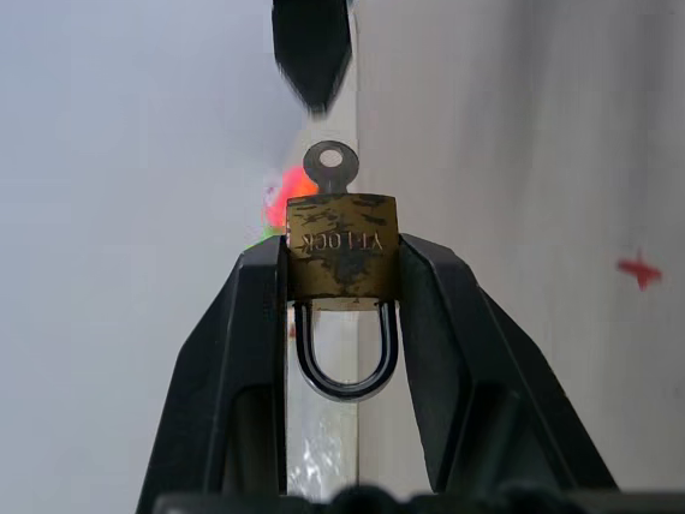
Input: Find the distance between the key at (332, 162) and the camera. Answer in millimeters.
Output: 112
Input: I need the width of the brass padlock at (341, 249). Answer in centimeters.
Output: 2.2
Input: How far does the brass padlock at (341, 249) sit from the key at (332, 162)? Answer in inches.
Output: 1.2
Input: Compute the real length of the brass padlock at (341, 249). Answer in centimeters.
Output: 5.7
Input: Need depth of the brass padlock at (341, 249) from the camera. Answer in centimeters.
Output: 8.8
